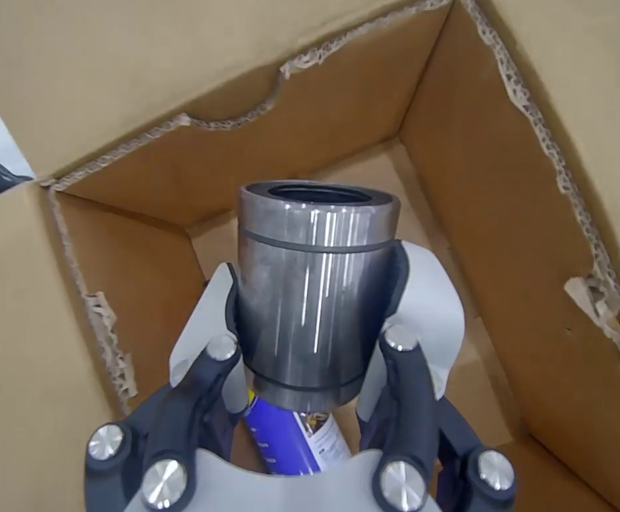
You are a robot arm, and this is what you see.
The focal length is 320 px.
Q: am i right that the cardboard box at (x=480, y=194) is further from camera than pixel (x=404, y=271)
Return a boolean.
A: True
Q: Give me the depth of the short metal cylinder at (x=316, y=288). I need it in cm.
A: The camera is 8.4 cm from the short metal cylinder at (x=316, y=288).
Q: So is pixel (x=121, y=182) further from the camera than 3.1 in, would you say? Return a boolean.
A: True
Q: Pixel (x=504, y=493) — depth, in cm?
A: I'd estimate 6.3 cm.
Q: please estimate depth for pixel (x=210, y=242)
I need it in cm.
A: 30.0 cm from the camera.
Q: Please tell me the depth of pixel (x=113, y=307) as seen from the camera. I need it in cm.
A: I'd say 15.4 cm.
